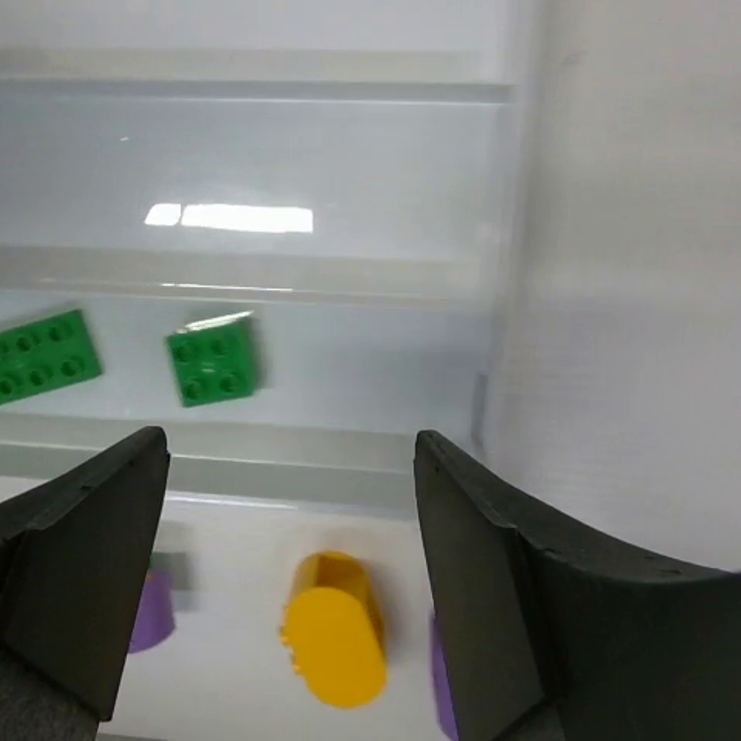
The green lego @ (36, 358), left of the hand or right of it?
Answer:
left
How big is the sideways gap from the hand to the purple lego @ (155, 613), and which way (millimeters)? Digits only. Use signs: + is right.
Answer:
-65
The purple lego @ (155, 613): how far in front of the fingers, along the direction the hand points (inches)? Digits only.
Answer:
0.3
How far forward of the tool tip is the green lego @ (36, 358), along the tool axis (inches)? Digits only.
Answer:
3.7
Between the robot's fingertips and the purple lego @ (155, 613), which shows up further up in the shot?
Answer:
the robot's fingertips
